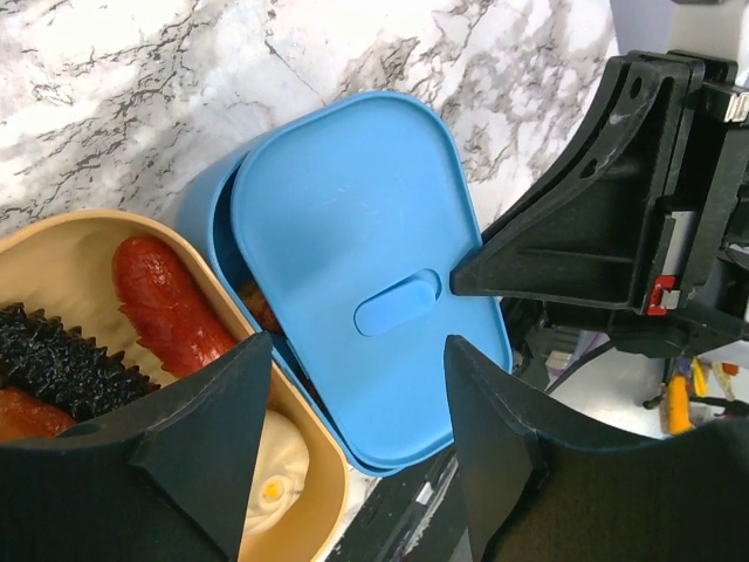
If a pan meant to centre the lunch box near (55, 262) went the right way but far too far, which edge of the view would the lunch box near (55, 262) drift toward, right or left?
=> right
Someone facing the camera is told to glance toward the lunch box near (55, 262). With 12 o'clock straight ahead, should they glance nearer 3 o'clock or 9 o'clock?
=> 3 o'clock
